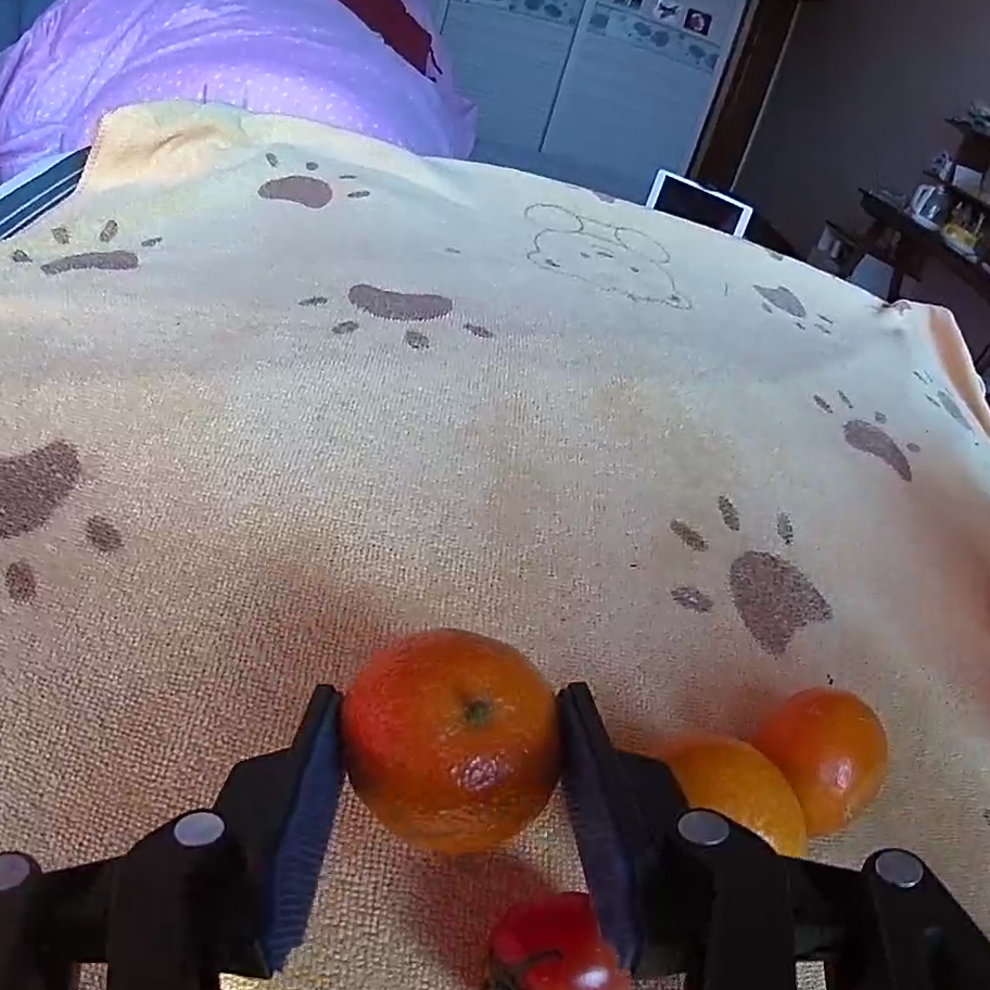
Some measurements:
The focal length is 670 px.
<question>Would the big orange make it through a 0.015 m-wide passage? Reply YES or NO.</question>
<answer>NO.</answer>
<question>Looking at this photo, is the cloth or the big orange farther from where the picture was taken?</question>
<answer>cloth</answer>
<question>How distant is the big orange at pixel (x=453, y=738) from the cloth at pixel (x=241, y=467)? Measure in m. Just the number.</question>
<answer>0.117</answer>
